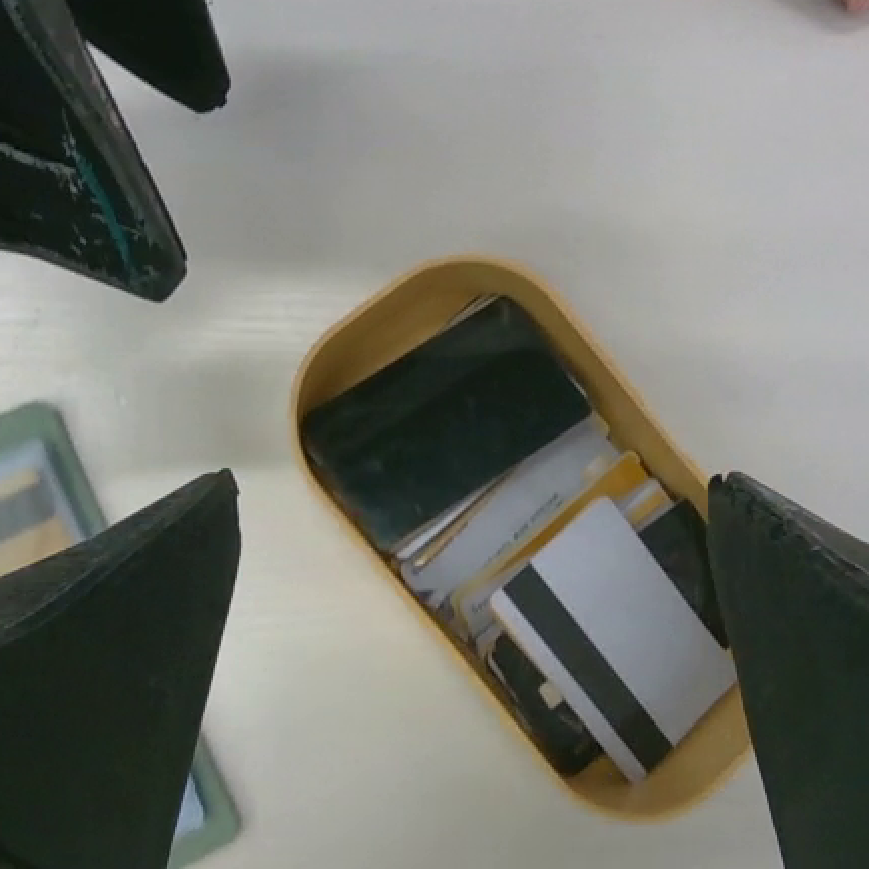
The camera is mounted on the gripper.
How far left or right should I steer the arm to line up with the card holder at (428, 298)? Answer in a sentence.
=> To be in line with the card holder at (428, 298), the fingertips should slide 1.6 cm to the left.
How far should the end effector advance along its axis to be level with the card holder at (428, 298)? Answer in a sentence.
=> Along where the gripper points, the separation between its tips and the card holder at (428, 298) is 13.3 cm.
